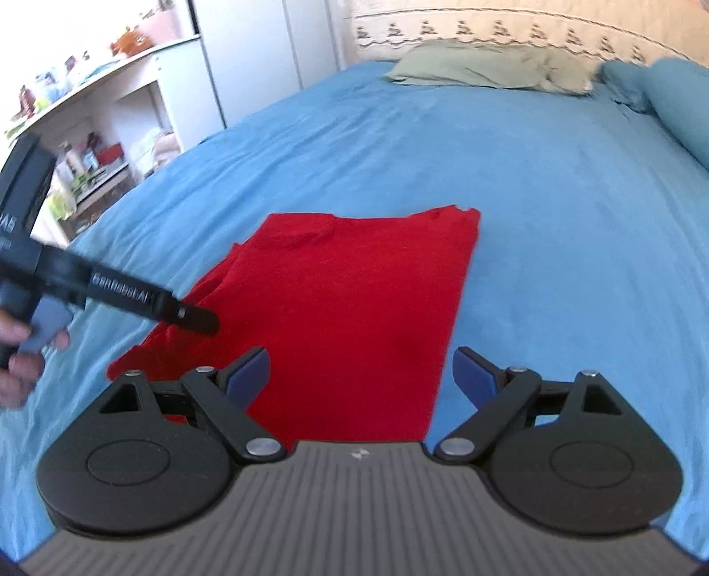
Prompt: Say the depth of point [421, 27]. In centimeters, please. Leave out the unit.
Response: 110

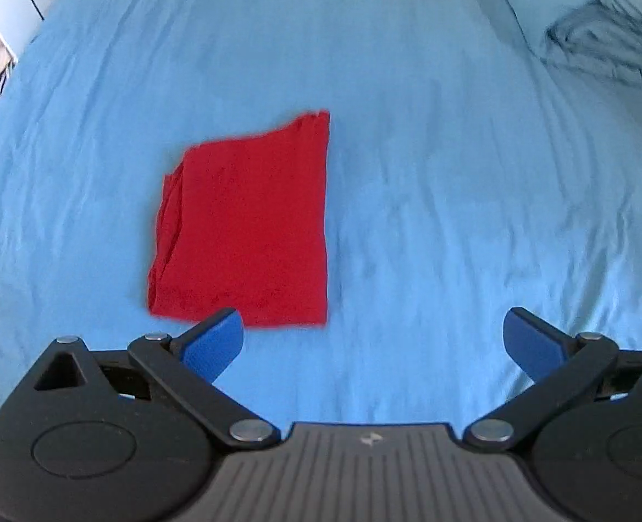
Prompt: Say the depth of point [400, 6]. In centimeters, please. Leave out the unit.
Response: 69

